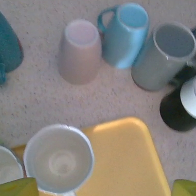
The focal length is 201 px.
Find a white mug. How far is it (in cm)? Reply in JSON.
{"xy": [59, 158], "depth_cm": 33.2}
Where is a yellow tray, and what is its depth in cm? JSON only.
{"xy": [116, 188], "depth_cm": 34.6}
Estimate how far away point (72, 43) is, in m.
0.304
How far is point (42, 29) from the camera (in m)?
0.423
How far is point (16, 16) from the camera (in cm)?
42.4
